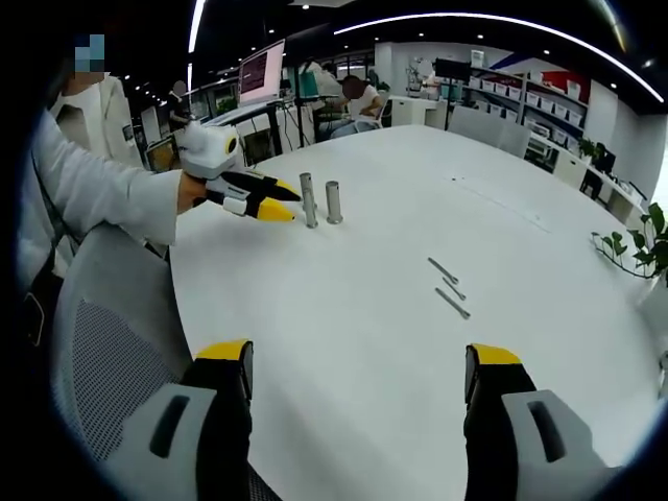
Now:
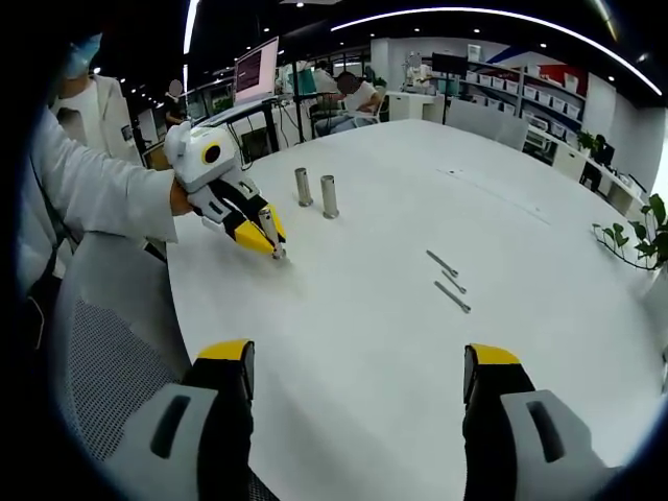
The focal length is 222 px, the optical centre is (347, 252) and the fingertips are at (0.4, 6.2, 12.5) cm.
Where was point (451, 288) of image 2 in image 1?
[451, 295]
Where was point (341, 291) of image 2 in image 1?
[344, 295]
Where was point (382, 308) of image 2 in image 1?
[384, 313]
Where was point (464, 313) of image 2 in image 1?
[464, 319]
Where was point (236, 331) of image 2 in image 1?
[236, 331]
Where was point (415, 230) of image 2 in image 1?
[417, 236]
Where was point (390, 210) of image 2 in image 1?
[393, 216]
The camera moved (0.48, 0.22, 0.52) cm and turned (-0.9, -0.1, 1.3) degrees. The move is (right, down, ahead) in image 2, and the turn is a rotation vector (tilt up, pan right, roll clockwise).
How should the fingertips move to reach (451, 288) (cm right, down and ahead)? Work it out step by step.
Match in image 1: (451, 295)
Lens distortion: small
With the camera's turn undone = (451, 295) rotated by (0.9, 0.1, -1.3) degrees = (452, 289)
Shift in x = 452 − 451 = 1 px, too small to triangulate
Depth by eye ≈ 23.0 cm
Right of the camera ≈ 11.9 cm
Down from the camera ≈ 4.1 cm
Offset = (right, down, depth) − fingertips = (11.9, 4.1, 23.0) − (0.4, 6.2, 12.5) = (11.5, -2.1, 10.5) cm
If I closed now, would that point be between the fingertips? no
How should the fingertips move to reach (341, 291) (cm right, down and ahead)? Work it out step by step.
Match in image 1: (344, 295)
Lens distortion: small
With the camera's turn undone = (344, 295) rotated by (0.9, 0.1, -1.3) degrees = (345, 291)
Shift in x = 345 − 341 = 4 px, too small to triangulate
Depth by eye ≈ 23.9 cm
Right of the camera = (x − centre x) × depth / focal length = (341 − 347) × 23.9 / 222 = -0.6 cm
Down from the camera = (y − centre y) × depth / focal length = (291 − 252) × 23.9 / 222 = 4.2 cm
Offset = (right, down, depth) − fingertips = (-0.6, 4.2, 23.9) − (0.4, 6.2, 12.5) = (-1.0, -2.0, 11.4) cm
If I closed now, would that point be between the fingertips? no
